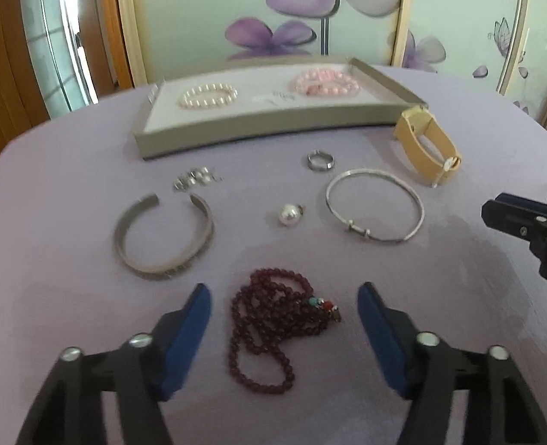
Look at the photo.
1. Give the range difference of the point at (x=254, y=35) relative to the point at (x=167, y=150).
~15.6 inches
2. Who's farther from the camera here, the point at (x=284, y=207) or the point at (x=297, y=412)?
the point at (x=284, y=207)
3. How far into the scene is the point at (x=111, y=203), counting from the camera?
~7.1 inches
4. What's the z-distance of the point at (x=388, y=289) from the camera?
~5.2 inches
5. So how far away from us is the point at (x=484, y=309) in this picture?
~4.5 inches
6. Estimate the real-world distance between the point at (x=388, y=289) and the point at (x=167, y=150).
~7.9 inches
